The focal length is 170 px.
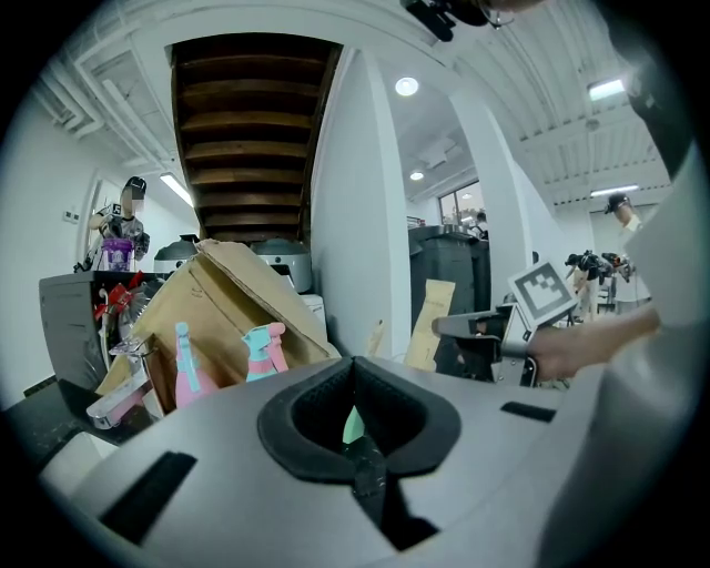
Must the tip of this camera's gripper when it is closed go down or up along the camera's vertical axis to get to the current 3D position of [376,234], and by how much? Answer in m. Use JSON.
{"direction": "up", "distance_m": 0.237}

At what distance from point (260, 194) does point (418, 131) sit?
4625mm

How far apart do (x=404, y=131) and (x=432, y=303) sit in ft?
17.619

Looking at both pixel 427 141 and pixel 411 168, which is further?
pixel 411 168

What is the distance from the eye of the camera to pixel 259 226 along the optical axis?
6.194 feet

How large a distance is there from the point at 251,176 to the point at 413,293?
1723mm

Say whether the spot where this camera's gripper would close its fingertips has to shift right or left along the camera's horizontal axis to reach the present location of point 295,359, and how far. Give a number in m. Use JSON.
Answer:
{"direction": "left", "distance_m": 0.106}

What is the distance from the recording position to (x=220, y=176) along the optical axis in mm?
1189

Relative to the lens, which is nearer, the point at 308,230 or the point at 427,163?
the point at 308,230

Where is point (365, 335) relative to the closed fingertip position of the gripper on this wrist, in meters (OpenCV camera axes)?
(0.055, 0.230, 0.707)

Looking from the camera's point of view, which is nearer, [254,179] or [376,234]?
[376,234]

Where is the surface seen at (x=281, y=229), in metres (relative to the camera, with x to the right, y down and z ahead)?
(-0.923, -0.650, 2.012)

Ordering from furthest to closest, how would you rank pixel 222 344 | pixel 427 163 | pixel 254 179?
pixel 427 163
pixel 254 179
pixel 222 344

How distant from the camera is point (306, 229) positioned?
216.1 centimetres

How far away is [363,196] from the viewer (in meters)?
0.753

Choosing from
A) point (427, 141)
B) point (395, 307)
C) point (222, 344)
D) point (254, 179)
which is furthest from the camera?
point (427, 141)

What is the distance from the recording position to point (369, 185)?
2.256ft

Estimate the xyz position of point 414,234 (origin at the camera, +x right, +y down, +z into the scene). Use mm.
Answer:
(301, -221, 781)

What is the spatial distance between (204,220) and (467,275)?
99.00 inches

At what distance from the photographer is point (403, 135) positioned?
3.728m

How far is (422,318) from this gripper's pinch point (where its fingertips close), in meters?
0.192

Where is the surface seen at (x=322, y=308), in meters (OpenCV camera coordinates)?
(-0.171, 0.164, 0.912)

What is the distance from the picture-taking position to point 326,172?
4.569 ft

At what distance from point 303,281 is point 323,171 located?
1137mm

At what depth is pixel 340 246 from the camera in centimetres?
111.4

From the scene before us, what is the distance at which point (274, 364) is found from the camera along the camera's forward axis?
0.170 m

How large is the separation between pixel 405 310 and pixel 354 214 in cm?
56.3
